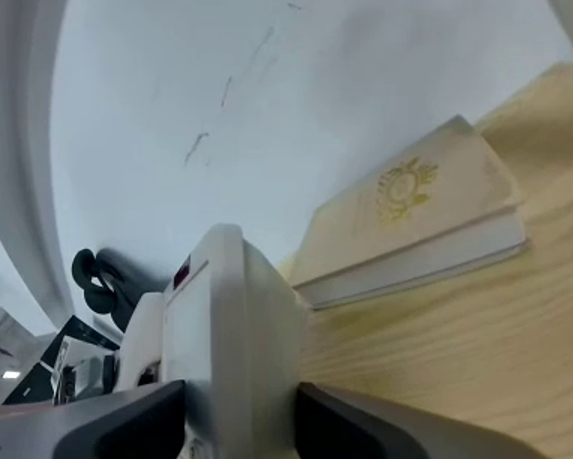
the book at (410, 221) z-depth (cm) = 18
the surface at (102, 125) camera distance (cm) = 33
